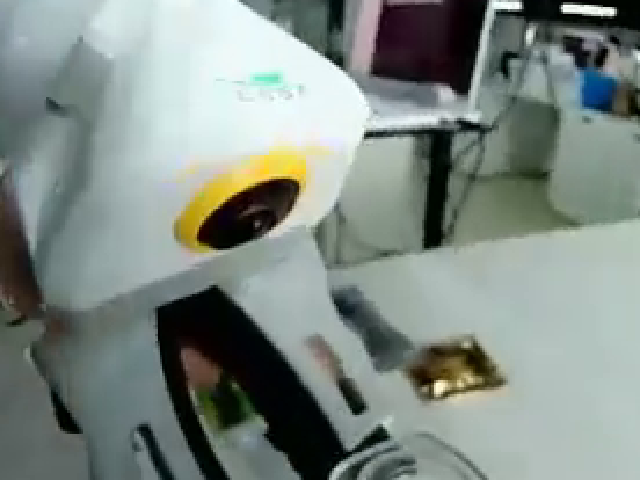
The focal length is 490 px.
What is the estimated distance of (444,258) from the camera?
502 millimetres

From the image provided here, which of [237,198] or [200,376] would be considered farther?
[200,376]

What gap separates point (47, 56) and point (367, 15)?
0.79 meters

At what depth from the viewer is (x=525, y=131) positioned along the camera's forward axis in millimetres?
3527

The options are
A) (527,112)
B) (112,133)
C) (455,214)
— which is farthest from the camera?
(527,112)

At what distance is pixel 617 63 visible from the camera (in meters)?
4.04

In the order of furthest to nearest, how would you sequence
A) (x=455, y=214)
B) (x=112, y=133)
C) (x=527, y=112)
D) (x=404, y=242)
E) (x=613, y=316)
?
(x=527, y=112) → (x=455, y=214) → (x=404, y=242) → (x=613, y=316) → (x=112, y=133)

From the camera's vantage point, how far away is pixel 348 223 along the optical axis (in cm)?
215.0

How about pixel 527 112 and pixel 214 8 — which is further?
pixel 527 112

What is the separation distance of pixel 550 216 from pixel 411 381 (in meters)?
3.04

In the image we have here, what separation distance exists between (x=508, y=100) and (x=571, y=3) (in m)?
2.10

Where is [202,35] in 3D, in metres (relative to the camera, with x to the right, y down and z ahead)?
(-0.022, -0.037, 0.081)

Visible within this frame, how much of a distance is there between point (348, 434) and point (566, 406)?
0.22 meters

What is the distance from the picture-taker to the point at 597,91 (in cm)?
260.1

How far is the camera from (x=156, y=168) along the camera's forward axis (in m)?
0.08

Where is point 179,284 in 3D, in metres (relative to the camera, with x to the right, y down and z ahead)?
(-0.035, 0.010, 0.119)

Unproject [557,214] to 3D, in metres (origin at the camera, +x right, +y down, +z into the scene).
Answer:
(1.574, -0.213, 3.030)

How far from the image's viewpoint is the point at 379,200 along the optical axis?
7.104 feet

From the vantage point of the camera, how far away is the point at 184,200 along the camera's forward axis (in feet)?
0.27

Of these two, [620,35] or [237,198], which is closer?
[237,198]

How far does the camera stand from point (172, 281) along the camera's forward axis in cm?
11.7

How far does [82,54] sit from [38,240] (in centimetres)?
3.5

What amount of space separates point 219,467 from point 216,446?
0.532ft
